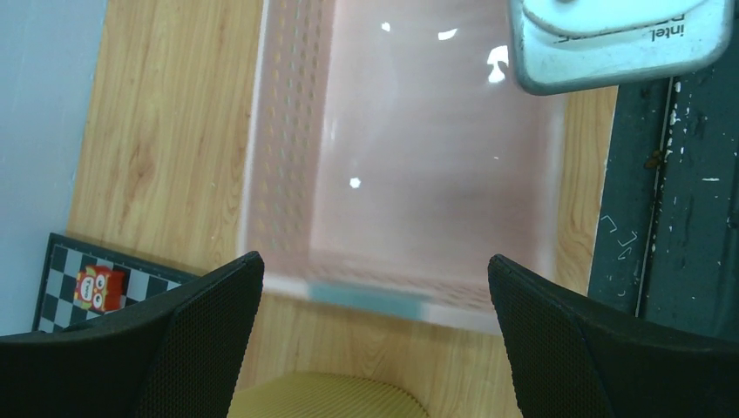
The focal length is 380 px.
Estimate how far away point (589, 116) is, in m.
0.296
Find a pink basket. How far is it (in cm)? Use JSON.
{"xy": [410, 174], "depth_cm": 35.3}
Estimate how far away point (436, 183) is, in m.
0.342
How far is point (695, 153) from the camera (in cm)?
26.7
